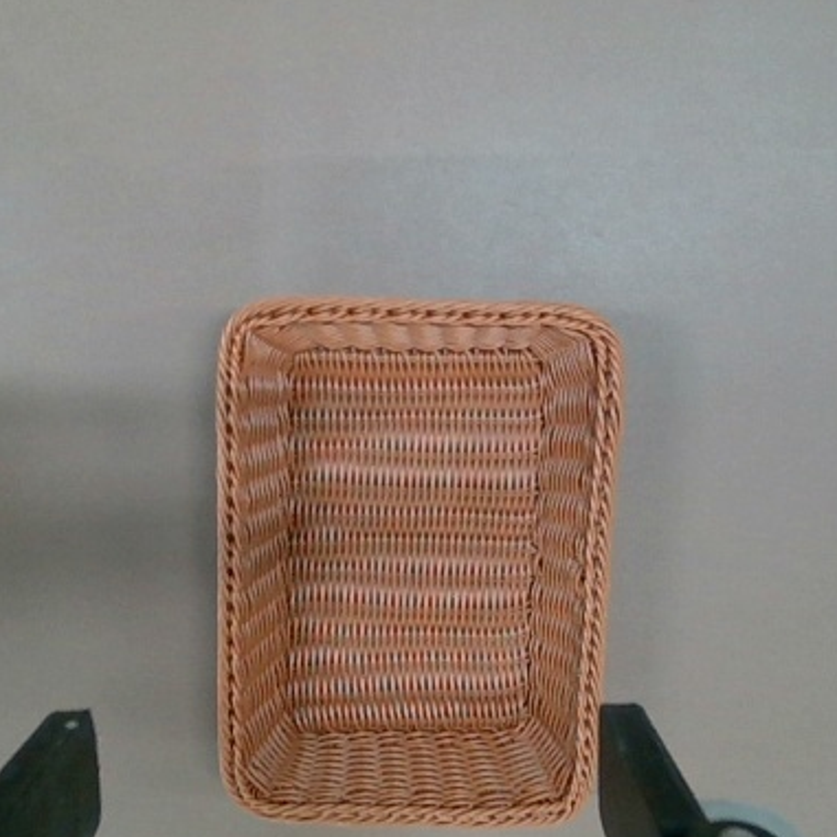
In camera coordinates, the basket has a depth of 54 cm.
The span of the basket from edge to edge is 24 cm.
